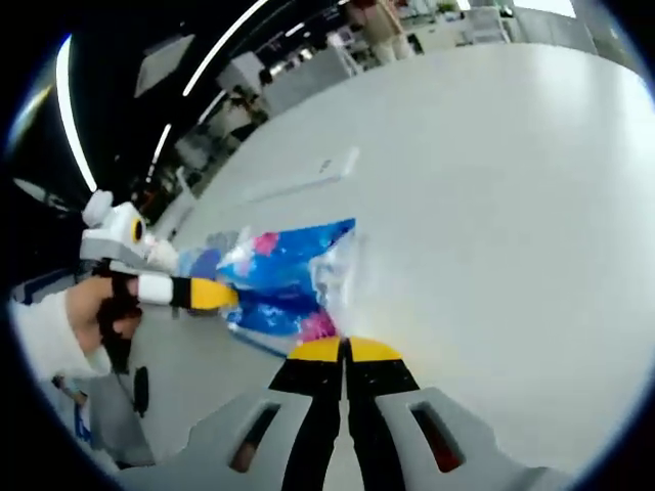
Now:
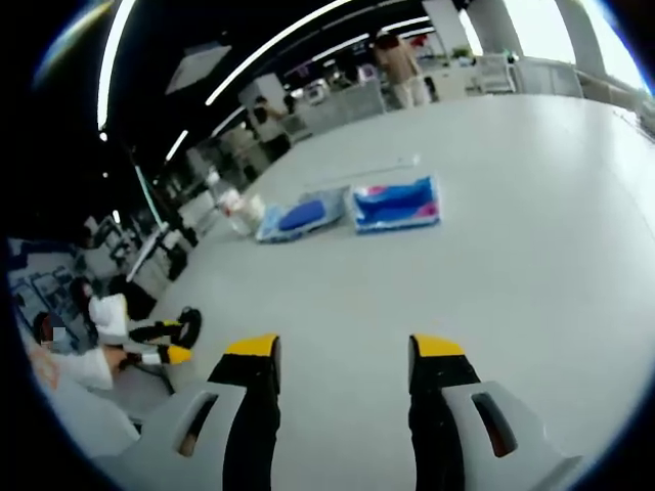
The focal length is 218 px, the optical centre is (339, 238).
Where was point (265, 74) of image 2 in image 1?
[241, 53]
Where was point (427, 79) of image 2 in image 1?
[410, 36]
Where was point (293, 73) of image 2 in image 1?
[264, 49]
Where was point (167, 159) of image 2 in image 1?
[155, 156]
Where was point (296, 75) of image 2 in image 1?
[268, 50]
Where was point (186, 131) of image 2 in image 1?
[169, 125]
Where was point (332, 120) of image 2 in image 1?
[291, 96]
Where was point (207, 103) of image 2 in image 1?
[184, 94]
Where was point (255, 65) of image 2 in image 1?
[227, 48]
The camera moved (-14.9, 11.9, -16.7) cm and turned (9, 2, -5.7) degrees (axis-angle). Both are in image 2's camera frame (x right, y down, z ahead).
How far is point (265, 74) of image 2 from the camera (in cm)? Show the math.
Match in image 1: (241, 53)
Lens distortion: too large to triangulate
Depth ≈ 337.2 cm
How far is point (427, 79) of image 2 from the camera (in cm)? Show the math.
Match in image 1: (410, 36)
Lens distortion: too large to triangulate
Depth ≈ 213.7 cm
